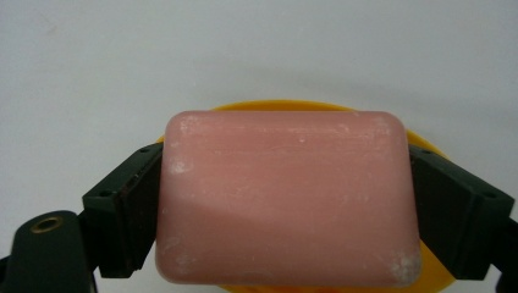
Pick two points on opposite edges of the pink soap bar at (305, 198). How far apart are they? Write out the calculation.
Actual size ≈ 7.3 cm
Edges: (160, 198), (413, 198)
Size in pixels = 413 - 160 = 253 px
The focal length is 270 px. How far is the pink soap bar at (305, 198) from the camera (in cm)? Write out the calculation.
Distance = focal length · actual size / size in pixels = 270 · 7.3 / 253 = 7.8 cm
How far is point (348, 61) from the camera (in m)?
0.179
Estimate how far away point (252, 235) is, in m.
0.072
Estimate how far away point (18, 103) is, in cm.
20.5
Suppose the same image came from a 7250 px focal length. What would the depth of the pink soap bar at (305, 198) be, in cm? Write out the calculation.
Distance = focal length · actual size / size in pixels = 7250 · 7.3 / 253 = 209.2 cm
